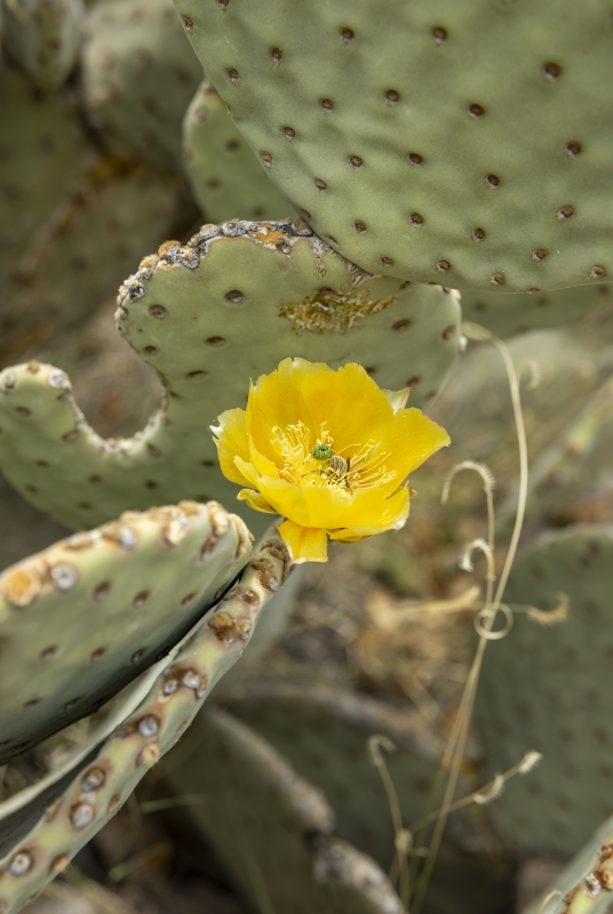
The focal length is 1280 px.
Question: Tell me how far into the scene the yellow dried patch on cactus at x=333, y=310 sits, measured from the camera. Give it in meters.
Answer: 0.452 meters or so.

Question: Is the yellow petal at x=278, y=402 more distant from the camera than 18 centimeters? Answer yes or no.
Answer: yes

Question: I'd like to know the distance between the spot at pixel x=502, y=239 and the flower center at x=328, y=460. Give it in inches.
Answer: Somewhere around 3.7 inches.

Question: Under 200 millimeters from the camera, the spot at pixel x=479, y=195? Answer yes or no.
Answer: no

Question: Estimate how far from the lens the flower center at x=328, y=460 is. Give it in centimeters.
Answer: Maybe 42.6 centimeters.

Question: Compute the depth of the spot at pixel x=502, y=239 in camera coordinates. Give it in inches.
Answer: 16.5 inches from the camera.

